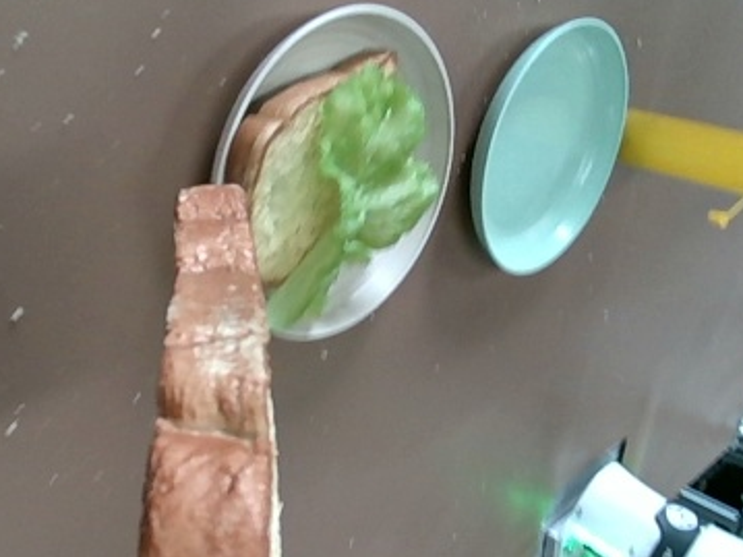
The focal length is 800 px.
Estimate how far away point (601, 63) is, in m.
0.638
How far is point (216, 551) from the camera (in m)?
0.098
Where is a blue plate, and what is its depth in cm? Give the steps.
Pixel: (551, 133)
Edge pixels: (500, 264), (598, 19)
Apparent span = √((598 − 500)² + (264 − 19)²) = 264 px
True span ≈ 19.5 cm
Distance from the camera = focal length × true span ÷ apparent span = 800 × 19.5 ÷ 264 = 59.1 cm
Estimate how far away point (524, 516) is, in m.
0.961
